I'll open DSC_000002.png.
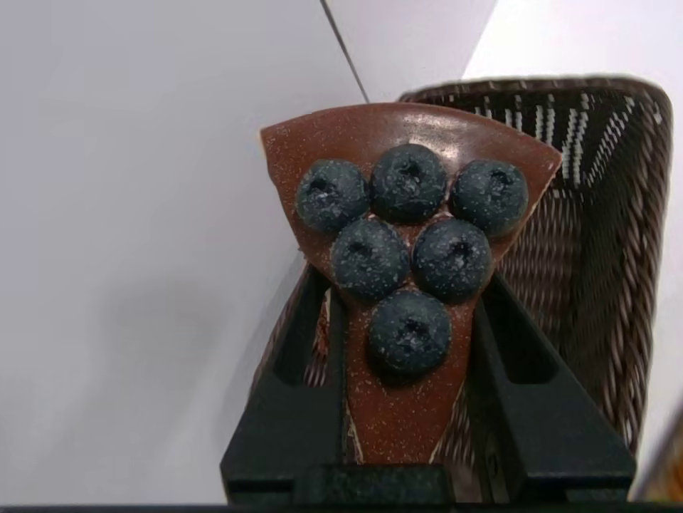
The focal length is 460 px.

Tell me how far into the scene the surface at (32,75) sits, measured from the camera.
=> Roughly 32.7 cm.
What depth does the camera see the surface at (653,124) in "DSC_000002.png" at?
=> Roughly 26.9 cm.
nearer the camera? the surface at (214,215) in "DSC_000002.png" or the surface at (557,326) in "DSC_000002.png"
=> The surface at (557,326) in "DSC_000002.png".
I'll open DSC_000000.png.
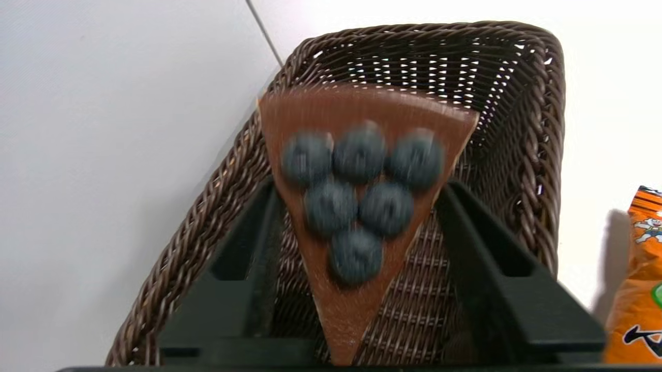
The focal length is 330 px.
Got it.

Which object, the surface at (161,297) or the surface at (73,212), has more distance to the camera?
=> The surface at (73,212).
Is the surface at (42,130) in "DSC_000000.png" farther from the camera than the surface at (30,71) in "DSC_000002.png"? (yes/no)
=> No.
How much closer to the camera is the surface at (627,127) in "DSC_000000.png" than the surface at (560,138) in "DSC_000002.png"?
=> 7.2 cm.
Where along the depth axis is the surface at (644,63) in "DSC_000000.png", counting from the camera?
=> Roughly 28.7 cm.
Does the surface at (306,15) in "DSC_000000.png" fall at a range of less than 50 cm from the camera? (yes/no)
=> Yes.
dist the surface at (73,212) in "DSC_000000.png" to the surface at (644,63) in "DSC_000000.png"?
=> Roughly 50.0 cm.
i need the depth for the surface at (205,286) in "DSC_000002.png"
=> Roughly 37.0 cm.
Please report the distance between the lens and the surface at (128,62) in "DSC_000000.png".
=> Roughly 28.4 cm.
